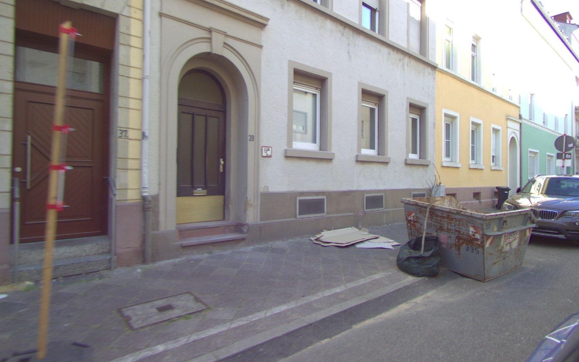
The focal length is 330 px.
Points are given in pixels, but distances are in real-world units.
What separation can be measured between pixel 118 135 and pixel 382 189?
6503 millimetres

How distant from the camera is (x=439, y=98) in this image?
1116 centimetres

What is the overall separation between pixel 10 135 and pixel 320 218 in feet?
17.9

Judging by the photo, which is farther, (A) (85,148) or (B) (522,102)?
(B) (522,102)

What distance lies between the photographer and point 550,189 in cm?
951

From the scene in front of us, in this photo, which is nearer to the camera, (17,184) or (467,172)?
(17,184)

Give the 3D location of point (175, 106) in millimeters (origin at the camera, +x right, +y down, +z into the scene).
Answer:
(-1911, -1208, 5580)

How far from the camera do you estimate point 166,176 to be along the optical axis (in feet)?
17.1

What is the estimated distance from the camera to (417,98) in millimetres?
10139

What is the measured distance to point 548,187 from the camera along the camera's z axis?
373 inches

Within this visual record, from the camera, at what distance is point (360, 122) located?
31.1 feet

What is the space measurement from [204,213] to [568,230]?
751 centimetres

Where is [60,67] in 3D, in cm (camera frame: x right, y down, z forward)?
(-332, -158, 479)

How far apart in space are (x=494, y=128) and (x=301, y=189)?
37.7 feet

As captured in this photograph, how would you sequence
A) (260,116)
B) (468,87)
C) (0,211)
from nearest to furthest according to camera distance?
(0,211), (260,116), (468,87)

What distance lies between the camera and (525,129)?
680 inches

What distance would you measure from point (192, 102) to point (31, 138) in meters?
2.42

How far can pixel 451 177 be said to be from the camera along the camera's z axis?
1173 cm

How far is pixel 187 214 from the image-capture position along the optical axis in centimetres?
599

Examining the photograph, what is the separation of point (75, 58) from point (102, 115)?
10.9 ft

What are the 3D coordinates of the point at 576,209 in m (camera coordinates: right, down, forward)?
(6.12, 0.58, 7.20)

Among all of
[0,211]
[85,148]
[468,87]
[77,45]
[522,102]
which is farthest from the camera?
[522,102]
